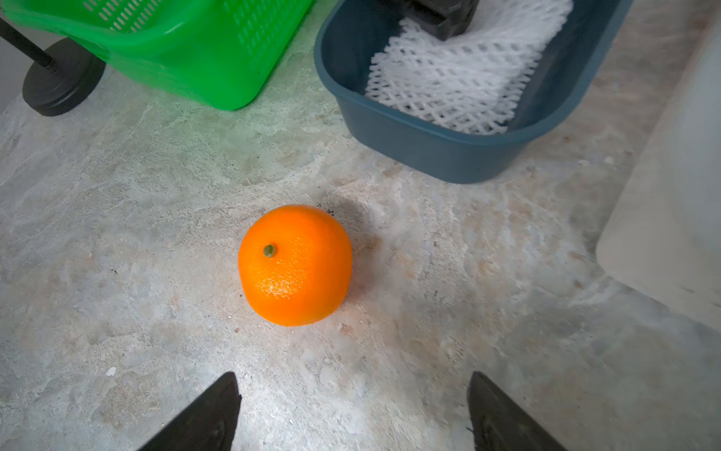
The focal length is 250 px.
Prompt: open gripper how much for the orange?
Response: 2.8 inches.

Prompt: Judging from the image, how far is the blue bin at column 456, row 157 from the orange at column 294, row 256?
Response: 4.5 inches.

Prompt: Camera-to-green basket range?
Response: 7.8 inches.

